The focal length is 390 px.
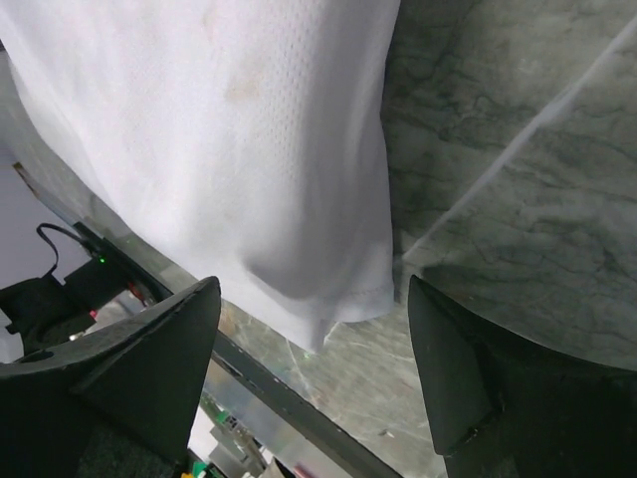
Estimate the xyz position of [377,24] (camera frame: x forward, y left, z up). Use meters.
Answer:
(0.087, -0.012, 0.048)

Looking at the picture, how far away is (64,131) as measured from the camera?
188 mm

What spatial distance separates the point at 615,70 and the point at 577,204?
32 mm

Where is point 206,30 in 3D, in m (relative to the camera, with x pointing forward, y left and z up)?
(0.099, 0.031, 0.053)

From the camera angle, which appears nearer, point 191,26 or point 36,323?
point 191,26

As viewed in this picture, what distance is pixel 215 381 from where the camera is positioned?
65.0cm

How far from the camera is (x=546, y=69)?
0.263ft

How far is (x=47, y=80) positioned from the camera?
0.167 meters

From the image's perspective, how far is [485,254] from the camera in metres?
0.121

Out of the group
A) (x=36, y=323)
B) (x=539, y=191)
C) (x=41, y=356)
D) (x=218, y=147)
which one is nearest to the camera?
(x=41, y=356)

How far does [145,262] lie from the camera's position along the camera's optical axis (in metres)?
0.461

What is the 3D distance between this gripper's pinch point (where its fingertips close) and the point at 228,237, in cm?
3.6

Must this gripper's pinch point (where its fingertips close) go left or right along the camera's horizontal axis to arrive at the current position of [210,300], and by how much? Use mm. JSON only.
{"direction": "left", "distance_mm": 35}

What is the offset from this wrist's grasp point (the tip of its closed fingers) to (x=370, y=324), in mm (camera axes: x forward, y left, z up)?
(47, -28, -25)

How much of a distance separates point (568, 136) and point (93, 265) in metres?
0.582

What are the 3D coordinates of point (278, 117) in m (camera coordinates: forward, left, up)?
(0.098, 0.012, 0.030)

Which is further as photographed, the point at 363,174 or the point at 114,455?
the point at 363,174

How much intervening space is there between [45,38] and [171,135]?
0.250 feet

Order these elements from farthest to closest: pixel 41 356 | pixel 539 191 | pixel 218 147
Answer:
pixel 218 147, pixel 539 191, pixel 41 356

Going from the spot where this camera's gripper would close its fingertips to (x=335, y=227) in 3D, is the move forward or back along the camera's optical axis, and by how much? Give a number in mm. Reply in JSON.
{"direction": "back", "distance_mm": 24}

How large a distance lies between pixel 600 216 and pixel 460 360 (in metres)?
0.048

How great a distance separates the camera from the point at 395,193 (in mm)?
130

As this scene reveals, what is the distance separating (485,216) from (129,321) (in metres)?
0.101

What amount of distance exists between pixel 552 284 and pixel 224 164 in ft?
0.340

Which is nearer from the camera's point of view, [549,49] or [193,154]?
[549,49]

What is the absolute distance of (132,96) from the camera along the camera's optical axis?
13.6 centimetres

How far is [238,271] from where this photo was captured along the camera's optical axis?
152 millimetres
